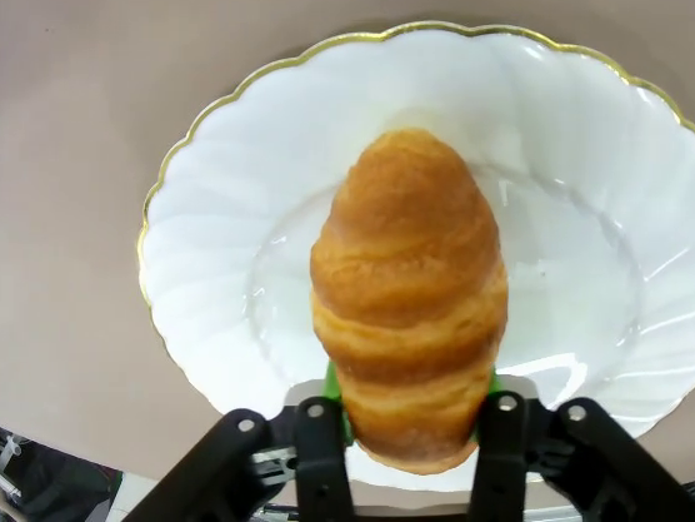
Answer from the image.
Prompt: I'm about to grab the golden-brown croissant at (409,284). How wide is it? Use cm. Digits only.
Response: 4.8

